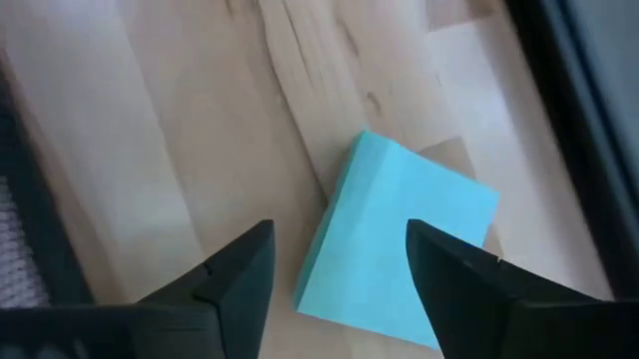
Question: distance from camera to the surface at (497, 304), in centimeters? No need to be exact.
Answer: 6 centimeters

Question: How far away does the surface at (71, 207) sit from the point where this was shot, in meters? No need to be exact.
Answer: 0.12 meters

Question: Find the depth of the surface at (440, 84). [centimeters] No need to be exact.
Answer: 16 centimeters

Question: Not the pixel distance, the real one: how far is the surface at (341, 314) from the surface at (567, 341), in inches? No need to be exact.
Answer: 3 inches

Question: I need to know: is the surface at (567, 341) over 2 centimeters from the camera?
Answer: yes

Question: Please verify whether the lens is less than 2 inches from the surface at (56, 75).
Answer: no

